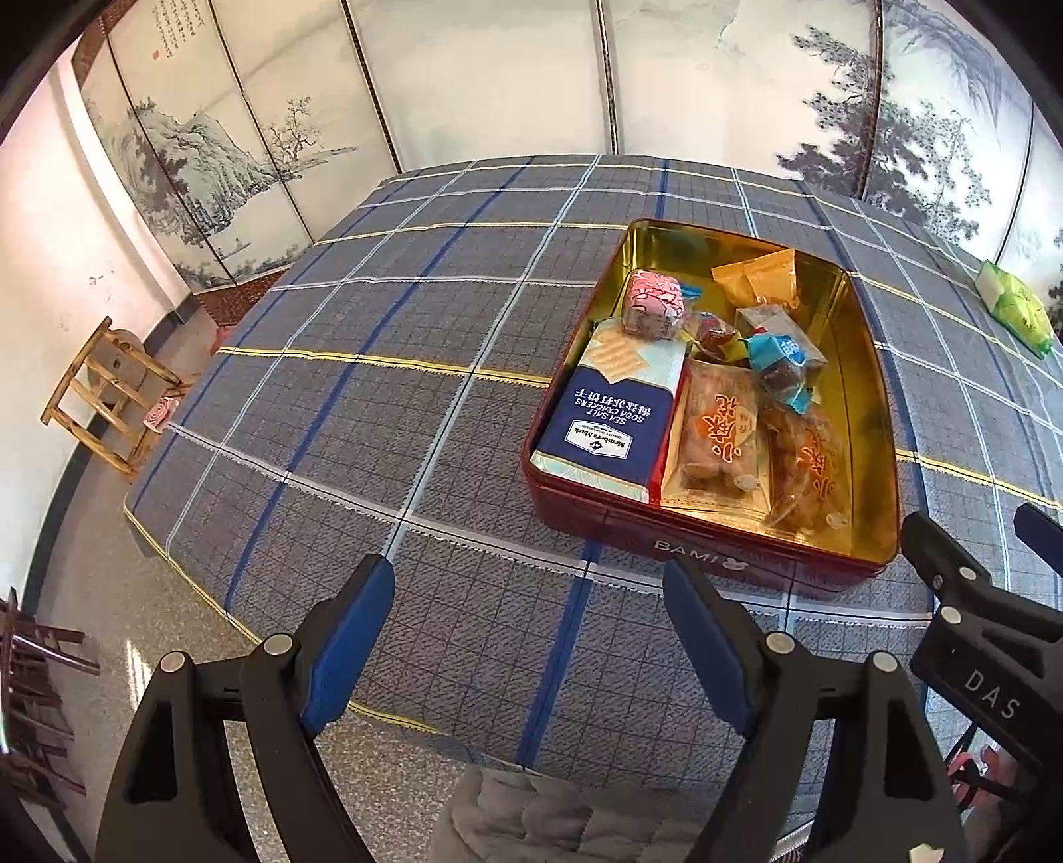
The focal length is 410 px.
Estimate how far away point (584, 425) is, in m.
0.193
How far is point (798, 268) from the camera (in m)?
0.238
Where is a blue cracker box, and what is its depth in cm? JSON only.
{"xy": [603, 439], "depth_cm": 18.8}
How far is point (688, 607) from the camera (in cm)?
9.0
